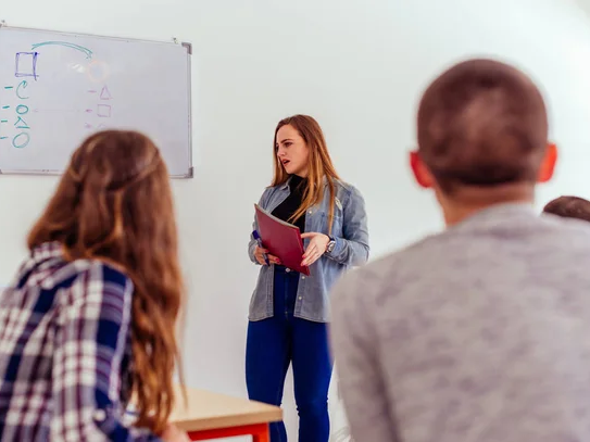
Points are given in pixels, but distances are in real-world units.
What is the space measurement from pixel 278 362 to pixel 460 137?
7.78 feet

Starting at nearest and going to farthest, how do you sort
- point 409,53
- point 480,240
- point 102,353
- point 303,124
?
point 480,240
point 102,353
point 303,124
point 409,53

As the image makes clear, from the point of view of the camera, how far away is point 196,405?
1.63m

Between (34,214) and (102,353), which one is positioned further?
(34,214)

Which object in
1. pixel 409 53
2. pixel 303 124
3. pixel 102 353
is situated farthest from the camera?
pixel 409 53

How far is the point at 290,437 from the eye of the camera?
387cm

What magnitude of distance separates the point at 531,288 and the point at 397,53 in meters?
3.46

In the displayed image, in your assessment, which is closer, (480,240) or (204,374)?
(480,240)

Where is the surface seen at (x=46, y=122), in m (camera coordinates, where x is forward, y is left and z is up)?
(3.36, 1.02, 0.41)

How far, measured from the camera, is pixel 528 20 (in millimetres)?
4428

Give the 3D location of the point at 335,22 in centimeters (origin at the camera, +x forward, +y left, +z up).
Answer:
(401, -20, 98)

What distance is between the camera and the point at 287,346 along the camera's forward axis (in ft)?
10.5

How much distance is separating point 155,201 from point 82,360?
27 centimetres

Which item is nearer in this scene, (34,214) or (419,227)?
(34,214)

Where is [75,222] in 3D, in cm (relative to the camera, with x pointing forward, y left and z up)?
(121, 32, 0)

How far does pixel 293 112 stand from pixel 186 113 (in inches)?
21.4

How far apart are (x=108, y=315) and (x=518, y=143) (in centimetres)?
57

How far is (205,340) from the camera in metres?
3.68

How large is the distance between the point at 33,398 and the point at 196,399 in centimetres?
63

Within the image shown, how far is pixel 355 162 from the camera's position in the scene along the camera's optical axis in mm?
4053

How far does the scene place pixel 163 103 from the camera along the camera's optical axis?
3.59 metres

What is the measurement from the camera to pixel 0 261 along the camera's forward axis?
130 inches

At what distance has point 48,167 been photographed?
133 inches
